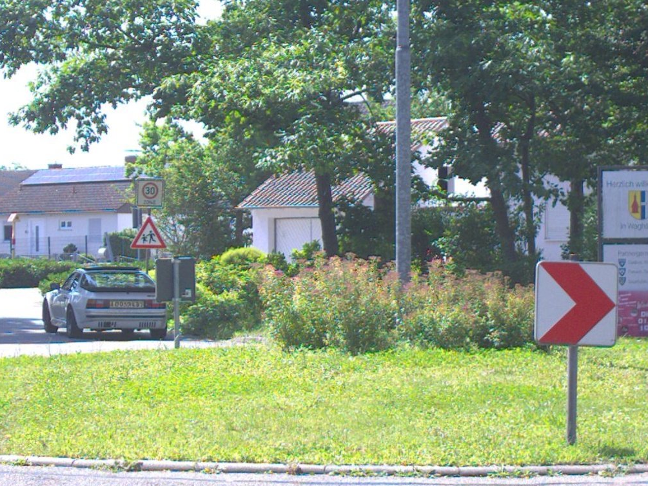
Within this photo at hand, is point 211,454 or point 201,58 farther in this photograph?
point 201,58

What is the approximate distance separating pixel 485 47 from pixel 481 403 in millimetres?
21391

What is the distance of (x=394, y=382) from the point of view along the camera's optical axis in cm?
1701

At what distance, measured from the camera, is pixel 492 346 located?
1898 cm

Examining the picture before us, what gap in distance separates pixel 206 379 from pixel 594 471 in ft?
16.4

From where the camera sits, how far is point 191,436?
14.4 metres

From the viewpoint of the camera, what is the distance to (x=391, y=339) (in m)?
18.7

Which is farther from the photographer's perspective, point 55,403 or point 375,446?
point 55,403

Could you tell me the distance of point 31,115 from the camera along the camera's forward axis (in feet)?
147

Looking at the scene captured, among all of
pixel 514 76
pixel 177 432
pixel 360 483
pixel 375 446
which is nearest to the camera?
pixel 360 483

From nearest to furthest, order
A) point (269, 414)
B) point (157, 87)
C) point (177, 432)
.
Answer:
point (177, 432) → point (269, 414) → point (157, 87)

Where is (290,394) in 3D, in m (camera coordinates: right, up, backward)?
(-0.25, -1.13, -16.63)

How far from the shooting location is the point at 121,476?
42.7ft

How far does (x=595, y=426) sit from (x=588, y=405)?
42.3 inches

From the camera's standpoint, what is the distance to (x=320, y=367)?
17.9 metres

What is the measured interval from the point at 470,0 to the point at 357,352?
71.9 feet

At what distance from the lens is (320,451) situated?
1352cm

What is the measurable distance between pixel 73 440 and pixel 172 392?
246cm

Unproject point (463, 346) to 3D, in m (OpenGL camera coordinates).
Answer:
(1.17, -0.86, -18.60)

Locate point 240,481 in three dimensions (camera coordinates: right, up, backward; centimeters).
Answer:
(-49, -138, -1282)

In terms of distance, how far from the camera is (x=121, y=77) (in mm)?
41824

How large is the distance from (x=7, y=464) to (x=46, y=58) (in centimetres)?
2928
